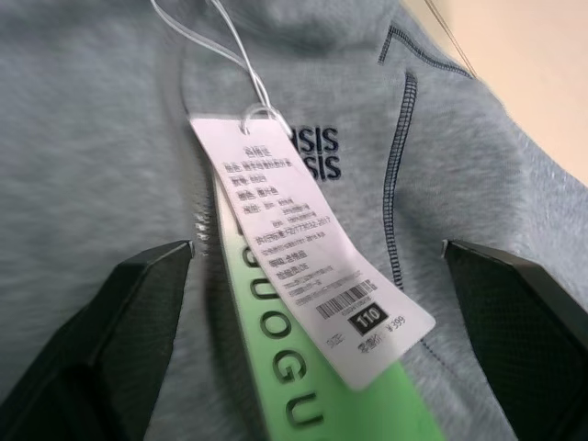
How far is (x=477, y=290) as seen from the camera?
0.284ft

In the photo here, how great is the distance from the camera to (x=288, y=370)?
9.7 centimetres

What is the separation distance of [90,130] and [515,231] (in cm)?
15.6

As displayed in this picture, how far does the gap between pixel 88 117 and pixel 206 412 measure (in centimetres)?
9.3

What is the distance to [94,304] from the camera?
0.065m

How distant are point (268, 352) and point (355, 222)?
0.066 m

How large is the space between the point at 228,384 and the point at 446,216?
0.105 m

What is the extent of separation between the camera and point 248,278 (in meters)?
0.108

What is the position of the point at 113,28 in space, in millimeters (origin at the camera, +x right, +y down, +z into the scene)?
(-60, -66, 123)

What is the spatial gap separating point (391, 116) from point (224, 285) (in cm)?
10.4

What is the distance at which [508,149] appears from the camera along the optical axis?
5.88 inches

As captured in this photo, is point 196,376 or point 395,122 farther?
point 395,122

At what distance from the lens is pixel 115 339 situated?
0.061 m

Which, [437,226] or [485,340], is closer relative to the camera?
[485,340]

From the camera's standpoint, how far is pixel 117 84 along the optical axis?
0.118 m

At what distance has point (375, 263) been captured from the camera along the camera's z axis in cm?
14.2

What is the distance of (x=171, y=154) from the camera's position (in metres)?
0.119

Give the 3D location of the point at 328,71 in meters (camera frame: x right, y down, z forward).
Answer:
(0.017, -0.065, 0.158)

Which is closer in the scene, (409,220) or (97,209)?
(97,209)

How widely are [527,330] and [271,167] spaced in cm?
9.1

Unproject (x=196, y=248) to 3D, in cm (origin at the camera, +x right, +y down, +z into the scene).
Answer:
(-2.9, 0.9, 11.2)
